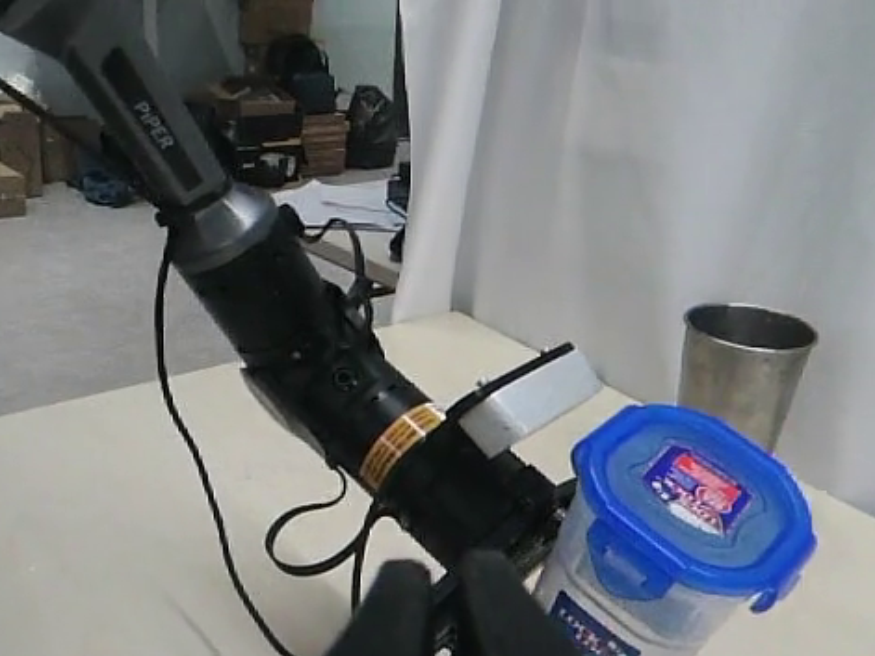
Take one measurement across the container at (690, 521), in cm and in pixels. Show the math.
True size ≈ 8.0 cm
Edges: (583, 439), (729, 615)
Size in pixels = √((729 − 583)² + (615 − 439)²) = 229 px
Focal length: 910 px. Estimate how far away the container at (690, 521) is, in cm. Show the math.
Distance = focal length × true size / size in pixels = 910 × 8.0 / 229 = 31.8 cm
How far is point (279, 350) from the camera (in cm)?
44.9
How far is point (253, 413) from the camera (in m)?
0.813
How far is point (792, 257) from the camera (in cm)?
72.3
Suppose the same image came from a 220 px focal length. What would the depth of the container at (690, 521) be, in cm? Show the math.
Distance = focal length × true size / size in pixels = 220 × 8.0 / 229 = 7.7 cm
